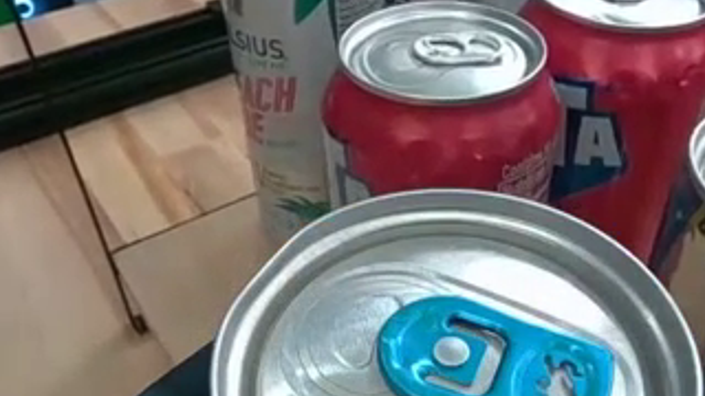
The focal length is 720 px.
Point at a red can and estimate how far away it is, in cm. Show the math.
Location: (443, 113)
Edge pixels: (324, 105), (555, 100)
Size in the image = sqrt((555 - 324)^2 + (105 - 100)^2) = 231 px
Actual size: about 5.9 cm
Depth = focal length * actual size / size in the image = 720 * 5.9 / 231 = 18.4 cm
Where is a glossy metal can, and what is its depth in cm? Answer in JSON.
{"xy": [459, 368], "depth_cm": 7.5}
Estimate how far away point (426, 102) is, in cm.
16.9
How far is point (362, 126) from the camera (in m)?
0.178
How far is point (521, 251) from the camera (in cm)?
8.9
